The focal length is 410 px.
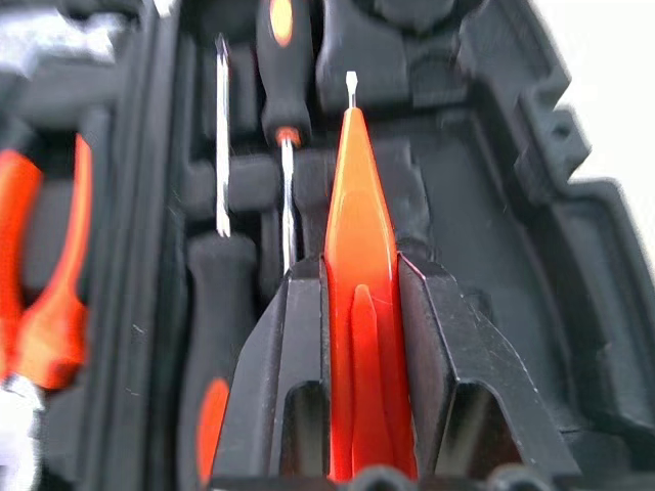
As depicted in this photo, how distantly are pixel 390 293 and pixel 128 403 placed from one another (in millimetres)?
79

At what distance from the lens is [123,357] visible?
114 millimetres

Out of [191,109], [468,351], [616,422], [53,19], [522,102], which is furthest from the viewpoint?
[53,19]

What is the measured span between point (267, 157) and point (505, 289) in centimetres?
9.2

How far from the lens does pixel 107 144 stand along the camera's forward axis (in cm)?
14.4

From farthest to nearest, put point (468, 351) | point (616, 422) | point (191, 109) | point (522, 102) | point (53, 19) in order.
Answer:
point (53, 19) → point (191, 109) → point (522, 102) → point (616, 422) → point (468, 351)

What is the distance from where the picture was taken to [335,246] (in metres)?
0.09

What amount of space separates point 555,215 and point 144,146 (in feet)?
0.45

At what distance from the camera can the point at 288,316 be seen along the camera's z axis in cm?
7.1

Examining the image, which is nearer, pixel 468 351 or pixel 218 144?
pixel 468 351

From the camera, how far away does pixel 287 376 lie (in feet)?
0.20

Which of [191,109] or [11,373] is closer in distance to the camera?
[11,373]

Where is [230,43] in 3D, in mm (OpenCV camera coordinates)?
(-42, -89, 174)

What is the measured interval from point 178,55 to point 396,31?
89mm

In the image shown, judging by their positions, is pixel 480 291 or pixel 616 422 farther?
pixel 480 291

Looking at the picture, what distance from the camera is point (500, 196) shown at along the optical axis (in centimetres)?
14.0

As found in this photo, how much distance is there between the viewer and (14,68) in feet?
0.57

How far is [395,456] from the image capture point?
0.08 meters

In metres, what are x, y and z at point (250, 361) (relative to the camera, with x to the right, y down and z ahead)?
(-0.012, 0.018, 0.064)

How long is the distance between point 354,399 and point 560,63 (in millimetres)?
127

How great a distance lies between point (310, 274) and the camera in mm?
85

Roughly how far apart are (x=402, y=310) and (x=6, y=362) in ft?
0.39

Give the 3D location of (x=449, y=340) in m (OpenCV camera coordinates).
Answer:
(0.020, 0.015, 0.064)
